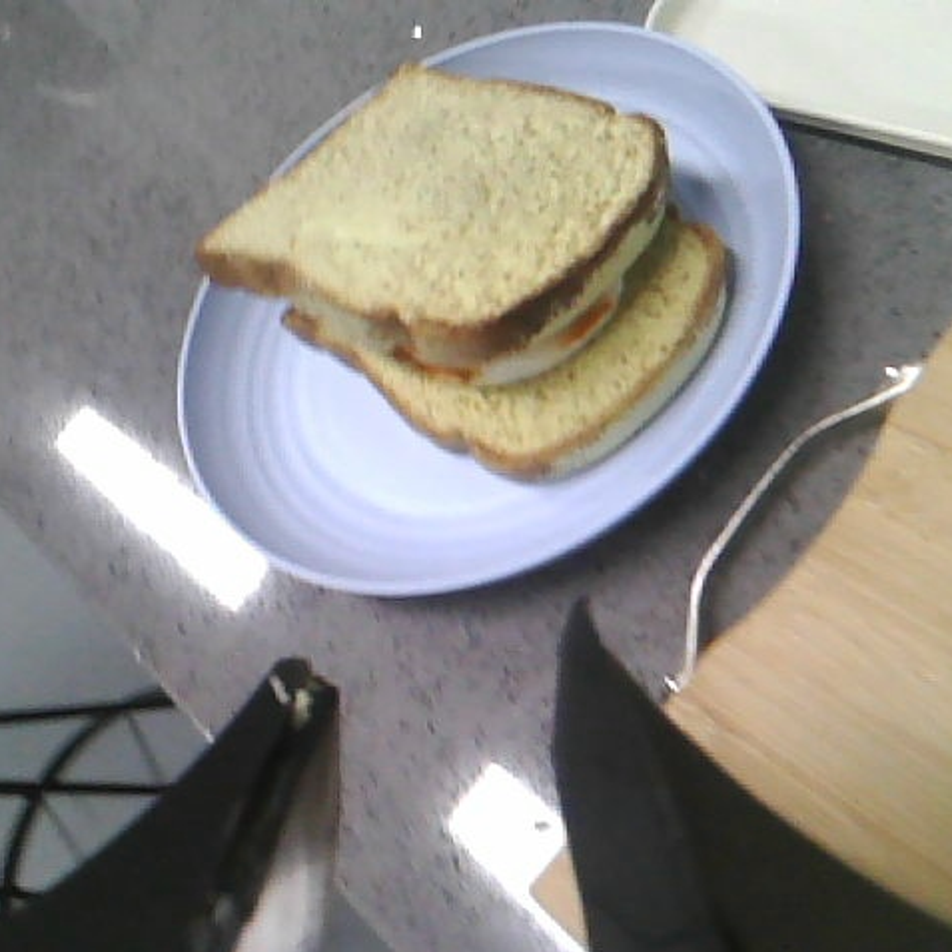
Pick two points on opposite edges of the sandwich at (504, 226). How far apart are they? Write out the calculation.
Real size ≈ 11.5 cm
Edges: (383, 393), (596, 101)
Size in the image = √((596 − 383)² + (393 − 101)²) = 361 px
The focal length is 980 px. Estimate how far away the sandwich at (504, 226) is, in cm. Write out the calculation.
Depth = focal length × real size ÷ size in the image = 980 × 11.5 ÷ 361 = 31.2 cm
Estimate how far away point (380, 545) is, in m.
0.33
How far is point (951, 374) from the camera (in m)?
0.26
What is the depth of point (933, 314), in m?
0.29
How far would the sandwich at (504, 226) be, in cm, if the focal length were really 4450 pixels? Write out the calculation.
Depth = focal length × real size ÷ size in the image = 4450 × 11.5 ÷ 361 = 141.8 cm
